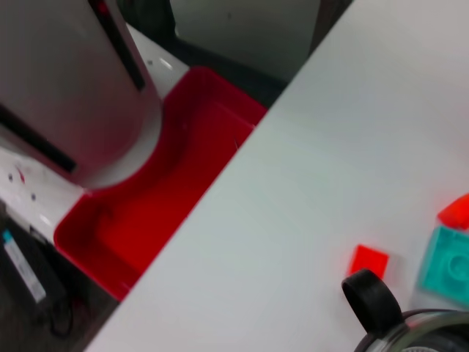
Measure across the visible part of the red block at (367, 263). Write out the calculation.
Physical size ≈ 1.7 cm
Endpoints: (351, 259), (385, 269)
Size in pixels = √((385 − 351)² + (269 − 259)²) = 35 px
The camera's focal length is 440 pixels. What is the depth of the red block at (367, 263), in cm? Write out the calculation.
Distance from the camera = focal length × physical size / size in pixels = 440 × 1.7 / 35 = 21.4 cm
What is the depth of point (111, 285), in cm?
63.7
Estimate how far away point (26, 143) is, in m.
0.522
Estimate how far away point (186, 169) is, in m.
0.776
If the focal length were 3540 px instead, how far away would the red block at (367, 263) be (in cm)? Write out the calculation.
Distance from the camera = focal length × physical size / size in pixels = 3540 × 1.7 / 35 = 171.9 cm
